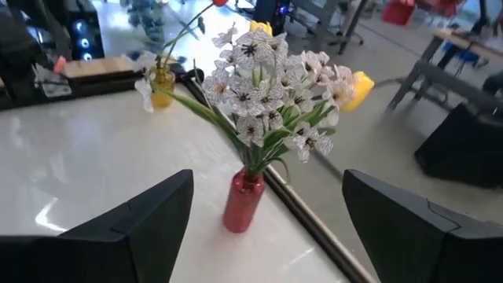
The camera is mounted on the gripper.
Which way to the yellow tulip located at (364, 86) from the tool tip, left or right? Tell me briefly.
Pretty sure it's right.

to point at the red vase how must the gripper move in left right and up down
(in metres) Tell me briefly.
You'd go 0.017 metres left and 0.151 metres down.

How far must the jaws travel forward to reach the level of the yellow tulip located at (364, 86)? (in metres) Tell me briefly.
Roughly 0.172 metres ahead of the tips.

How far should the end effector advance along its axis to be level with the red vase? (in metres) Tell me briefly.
Approximately 0.237 metres.

